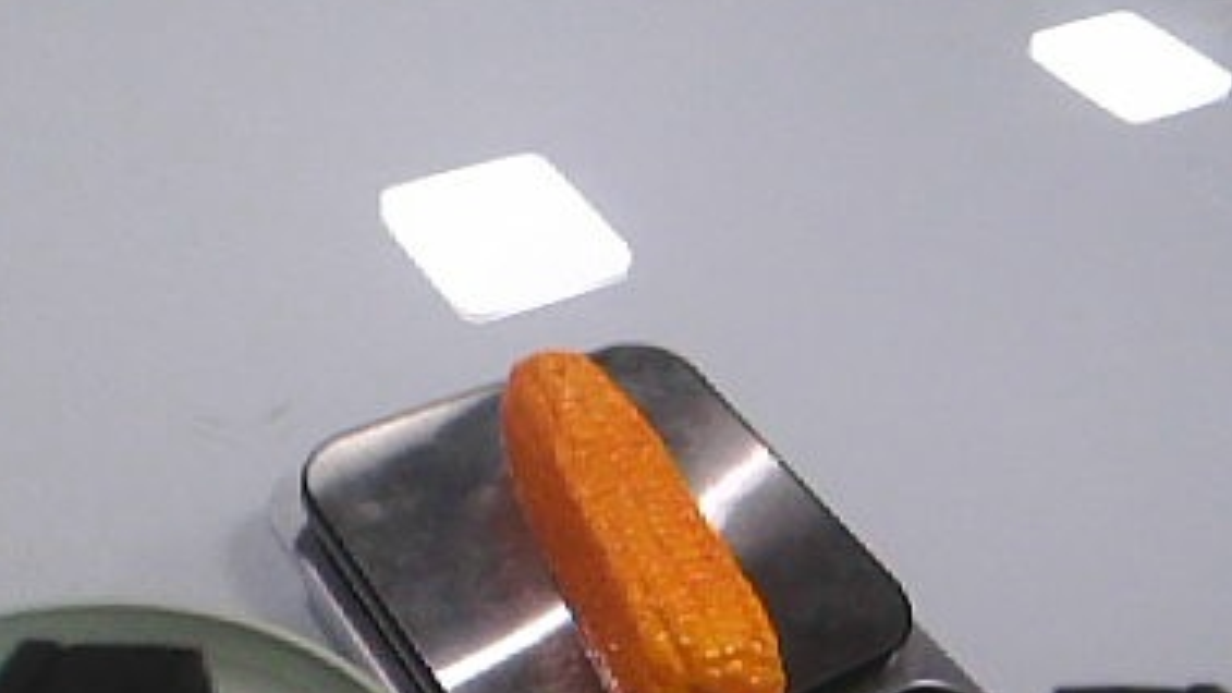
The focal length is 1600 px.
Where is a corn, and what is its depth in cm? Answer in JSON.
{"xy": [678, 632], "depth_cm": 38.4}
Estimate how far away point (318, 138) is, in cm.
65.3
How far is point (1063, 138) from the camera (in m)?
0.741
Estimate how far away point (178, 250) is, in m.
0.586
